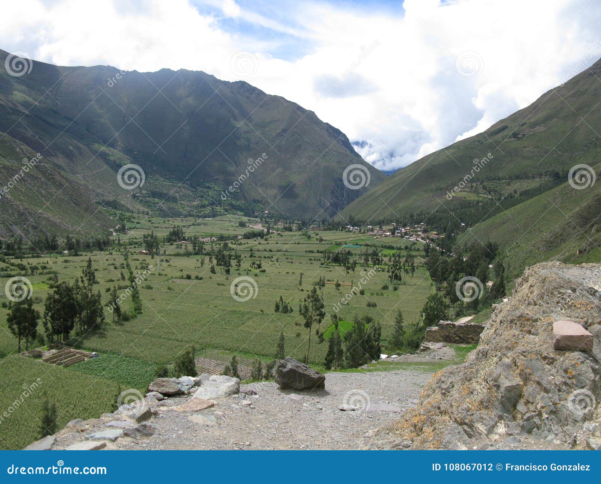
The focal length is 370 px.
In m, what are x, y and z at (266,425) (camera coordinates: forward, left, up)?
(12.20, 1.13, -6.08)

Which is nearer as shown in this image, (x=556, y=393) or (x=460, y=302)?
(x=556, y=393)

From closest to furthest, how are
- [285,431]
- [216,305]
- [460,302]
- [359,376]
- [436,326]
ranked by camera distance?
[285,431]
[359,376]
[436,326]
[460,302]
[216,305]

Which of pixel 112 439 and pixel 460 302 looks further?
pixel 460 302

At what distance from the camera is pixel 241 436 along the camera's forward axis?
10969 millimetres

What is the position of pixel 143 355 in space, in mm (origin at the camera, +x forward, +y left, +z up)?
(46688, 19891, -14364)

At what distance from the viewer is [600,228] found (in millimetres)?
52500

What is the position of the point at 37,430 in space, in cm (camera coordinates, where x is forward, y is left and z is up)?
(2556, 1825, -1313)

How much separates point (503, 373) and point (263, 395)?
10.1 meters

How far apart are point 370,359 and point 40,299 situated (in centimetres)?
6512

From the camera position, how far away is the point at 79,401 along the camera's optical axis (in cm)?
3145

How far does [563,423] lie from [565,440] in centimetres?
35

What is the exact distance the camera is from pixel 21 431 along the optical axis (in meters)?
26.0

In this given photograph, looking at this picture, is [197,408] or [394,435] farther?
[197,408]

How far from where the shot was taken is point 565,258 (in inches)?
1965

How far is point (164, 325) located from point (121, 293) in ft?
84.6

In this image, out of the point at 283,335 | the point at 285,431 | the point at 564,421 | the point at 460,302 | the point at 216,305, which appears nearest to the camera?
the point at 564,421

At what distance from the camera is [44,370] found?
39375 mm

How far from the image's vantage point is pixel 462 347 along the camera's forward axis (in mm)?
28750

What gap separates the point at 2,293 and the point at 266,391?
261ft

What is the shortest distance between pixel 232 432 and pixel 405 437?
5168mm

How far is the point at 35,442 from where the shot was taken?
9.89 metres

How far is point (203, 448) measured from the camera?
32.8 ft
